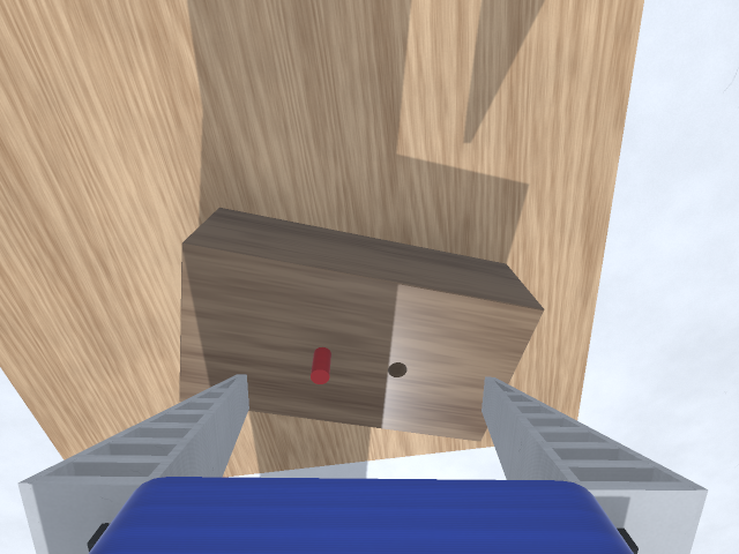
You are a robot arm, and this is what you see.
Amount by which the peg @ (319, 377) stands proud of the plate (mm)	17
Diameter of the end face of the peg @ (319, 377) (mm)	9
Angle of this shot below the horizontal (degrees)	63
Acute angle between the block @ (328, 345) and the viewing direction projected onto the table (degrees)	73
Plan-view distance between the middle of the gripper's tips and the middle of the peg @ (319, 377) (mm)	24
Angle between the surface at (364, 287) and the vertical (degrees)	90
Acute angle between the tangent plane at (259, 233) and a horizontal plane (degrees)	90
